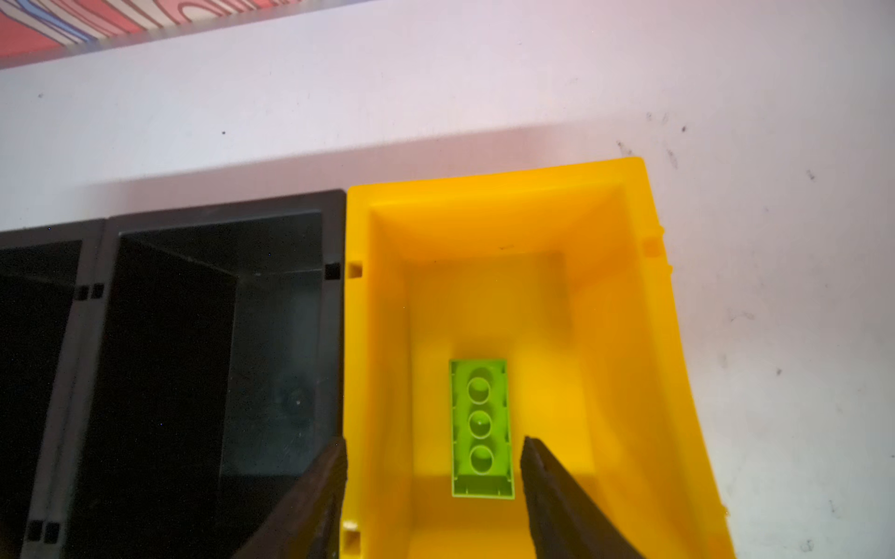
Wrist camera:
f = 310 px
Would the green brick at (480, 391) be too wide for fingers opened to 80 millimeters? (Y/N) Answer: N.
Which horizontal direction should the black container at (206, 412) be moved so that it is in the centre of the image, not off to one side? Answer: Right.
in the frame, does the yellow container at (514, 266) sit left or right of the black container at (206, 412)? Answer: Right.
On screen, is the green brick at (480, 391) positioned down or up compared with the yellow container at (514, 266)? Answer: Down.
Which is it in the photo: is the green brick at (480, 391) to the left or to the right of the black container at (206, 412)? Answer: Right.
Which way does the black container at (206, 412) have to go in the picture to reach the yellow container at (514, 266)? Up or down? Answer: Up.
